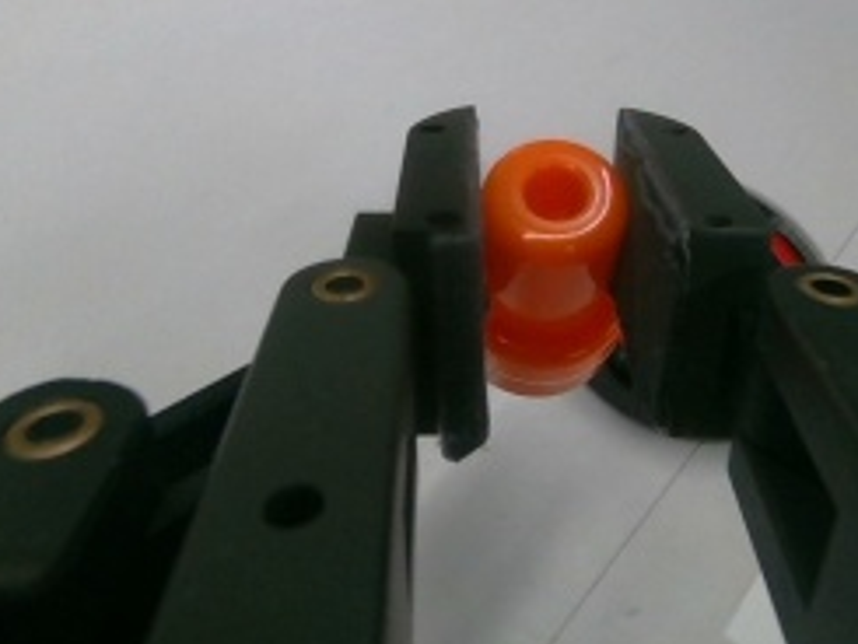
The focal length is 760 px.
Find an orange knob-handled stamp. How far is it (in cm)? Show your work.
Pixel: (551, 187)
Edges: (555, 141), (555, 393)
Size in pixels = 393 - 141 = 252 px
Physical size ≈ 3.6 cm
Depth = focal length * physical size / size in pixels = 760 * 3.6 / 252 = 10.9 cm
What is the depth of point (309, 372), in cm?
6.4
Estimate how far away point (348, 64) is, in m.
0.214
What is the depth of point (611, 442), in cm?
16.1
